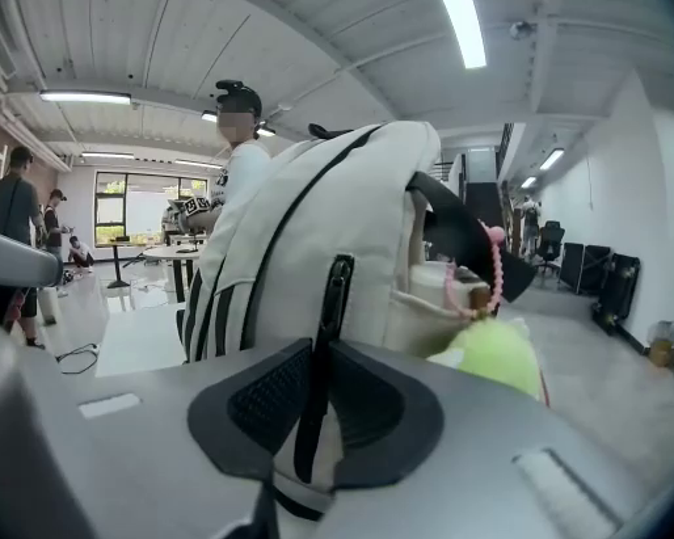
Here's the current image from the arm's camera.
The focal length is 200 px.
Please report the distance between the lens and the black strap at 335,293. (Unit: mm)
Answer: 109 mm
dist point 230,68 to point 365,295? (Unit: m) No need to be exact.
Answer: 2.88 m
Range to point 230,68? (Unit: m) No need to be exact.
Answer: 1.37 m
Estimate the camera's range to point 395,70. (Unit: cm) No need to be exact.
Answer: 160 cm
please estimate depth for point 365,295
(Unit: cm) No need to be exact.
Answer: 10 cm
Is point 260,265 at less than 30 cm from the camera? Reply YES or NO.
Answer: YES
